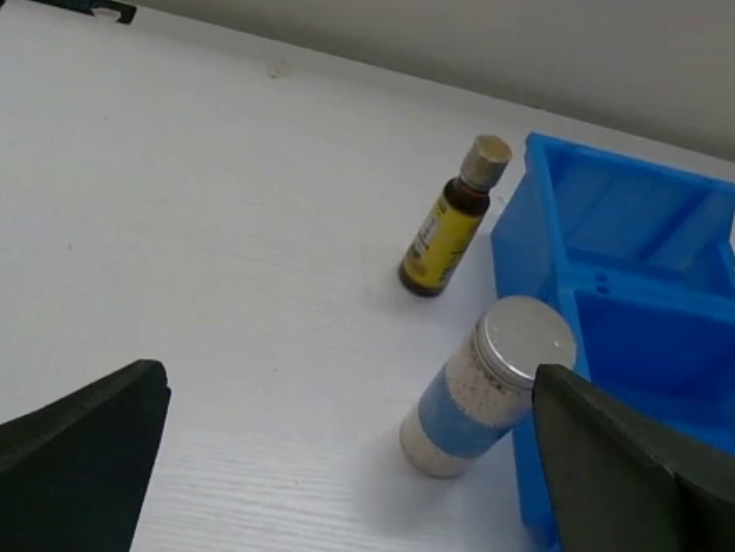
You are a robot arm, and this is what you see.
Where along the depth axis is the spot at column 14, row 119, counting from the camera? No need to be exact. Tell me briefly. 56 cm from the camera.
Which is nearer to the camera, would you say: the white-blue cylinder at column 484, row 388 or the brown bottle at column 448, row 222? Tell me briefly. The white-blue cylinder is closer to the camera.
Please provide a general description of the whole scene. A small brown bottle with a yellow label and a clear cylindrical jar with a silver lid and a blue band stand on a white surface. A blue open container with compartments is on the right. Two dark gripper fingers extend into view from the lower left and lower right.
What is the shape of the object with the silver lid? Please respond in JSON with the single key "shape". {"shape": "cylindrical"}
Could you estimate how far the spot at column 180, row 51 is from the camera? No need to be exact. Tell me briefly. It's 67 cm away.
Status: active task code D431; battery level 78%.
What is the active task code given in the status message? The code is D431.
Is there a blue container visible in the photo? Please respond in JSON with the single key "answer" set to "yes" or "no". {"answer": "yes"}
